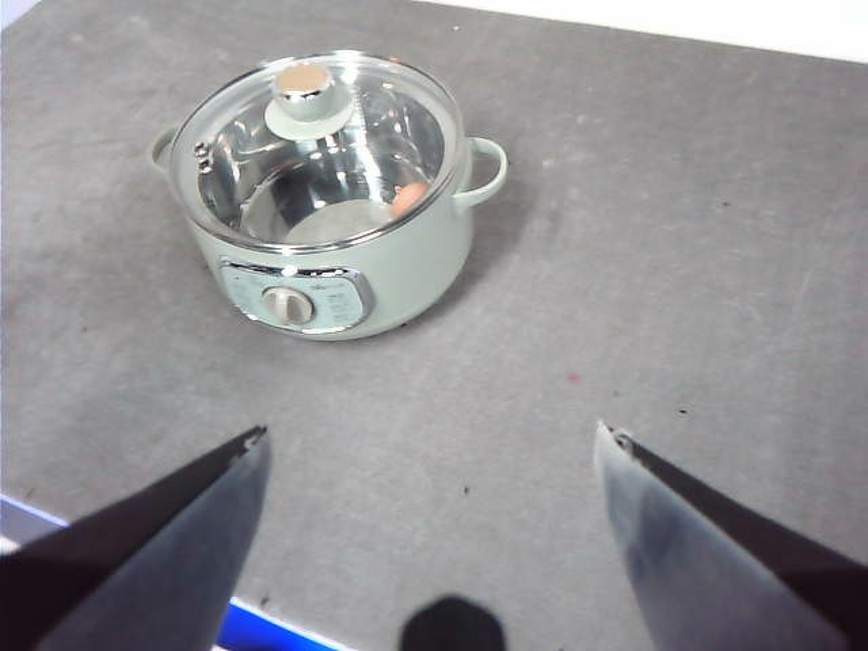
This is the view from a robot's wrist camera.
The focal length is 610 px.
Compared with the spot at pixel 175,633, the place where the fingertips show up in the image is higher.
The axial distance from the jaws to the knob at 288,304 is 33 centimeters.
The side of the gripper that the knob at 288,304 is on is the left.
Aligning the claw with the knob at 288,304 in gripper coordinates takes 12 centimeters left and 8 centimeters down.
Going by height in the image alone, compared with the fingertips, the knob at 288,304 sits higher.
